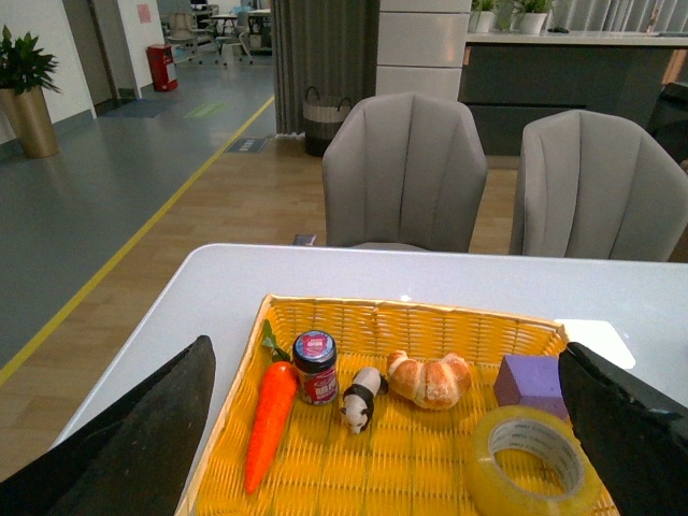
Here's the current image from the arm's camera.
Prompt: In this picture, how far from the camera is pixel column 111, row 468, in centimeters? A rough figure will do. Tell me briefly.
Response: The range from the camera to pixel column 111, row 468 is 6 cm.

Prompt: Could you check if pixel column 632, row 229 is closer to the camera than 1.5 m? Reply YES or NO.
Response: YES

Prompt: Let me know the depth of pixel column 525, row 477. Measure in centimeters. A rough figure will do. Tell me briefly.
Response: Seen from the camera, pixel column 525, row 477 lies at a depth of 42 cm.

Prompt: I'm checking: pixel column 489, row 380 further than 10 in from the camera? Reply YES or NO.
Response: YES

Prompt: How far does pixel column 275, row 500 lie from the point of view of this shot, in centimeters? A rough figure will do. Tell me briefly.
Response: Pixel column 275, row 500 appears at a camera distance of 39 cm.

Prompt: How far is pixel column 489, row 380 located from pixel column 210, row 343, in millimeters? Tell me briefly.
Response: The distance from pixel column 489, row 380 to pixel column 210, row 343 is 489 mm.

